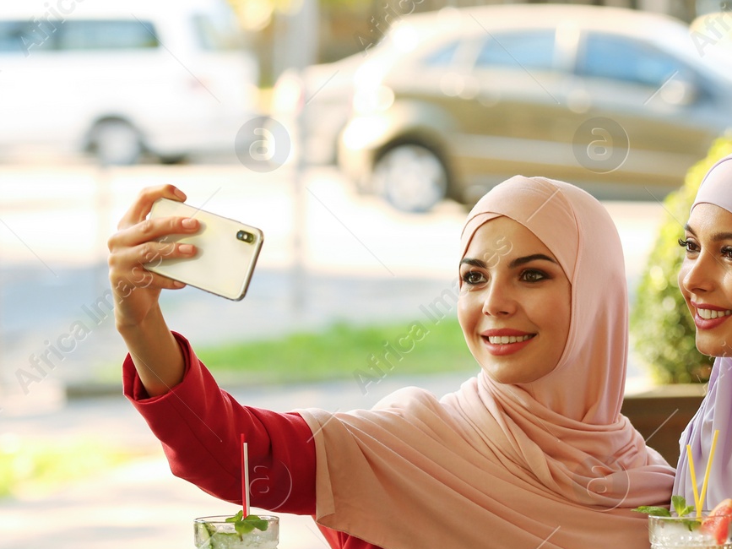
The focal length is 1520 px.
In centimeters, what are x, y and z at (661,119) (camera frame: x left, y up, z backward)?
(-253, 133, -1295)

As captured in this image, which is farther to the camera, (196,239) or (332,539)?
(332,539)

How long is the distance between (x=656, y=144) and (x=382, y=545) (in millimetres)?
10968

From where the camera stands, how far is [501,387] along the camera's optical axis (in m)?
2.64

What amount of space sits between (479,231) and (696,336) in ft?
1.46

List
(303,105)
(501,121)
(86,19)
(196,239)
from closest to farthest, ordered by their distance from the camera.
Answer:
(196,239) → (303,105) → (501,121) → (86,19)

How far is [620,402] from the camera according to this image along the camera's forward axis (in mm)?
2756

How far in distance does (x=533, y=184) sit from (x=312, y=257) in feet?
39.5

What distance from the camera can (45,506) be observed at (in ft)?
24.1

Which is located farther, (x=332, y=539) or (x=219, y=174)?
(x=219, y=174)

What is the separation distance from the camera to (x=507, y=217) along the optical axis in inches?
103

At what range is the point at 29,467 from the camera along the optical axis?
7.99m

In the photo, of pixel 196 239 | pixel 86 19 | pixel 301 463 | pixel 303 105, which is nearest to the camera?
pixel 196 239

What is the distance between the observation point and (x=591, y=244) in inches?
105

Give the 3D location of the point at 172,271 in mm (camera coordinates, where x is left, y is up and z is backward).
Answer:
(269, 4, -2134)

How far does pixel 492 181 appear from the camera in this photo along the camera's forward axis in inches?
532

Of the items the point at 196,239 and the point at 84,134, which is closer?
the point at 196,239

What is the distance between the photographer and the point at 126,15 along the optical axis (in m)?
16.8

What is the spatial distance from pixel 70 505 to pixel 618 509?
5.18 meters

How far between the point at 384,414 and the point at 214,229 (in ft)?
2.13

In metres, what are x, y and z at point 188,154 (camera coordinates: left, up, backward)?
(1.99, 1.34, -17.22)

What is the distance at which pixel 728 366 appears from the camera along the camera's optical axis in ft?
8.23

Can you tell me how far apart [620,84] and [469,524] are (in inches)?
438
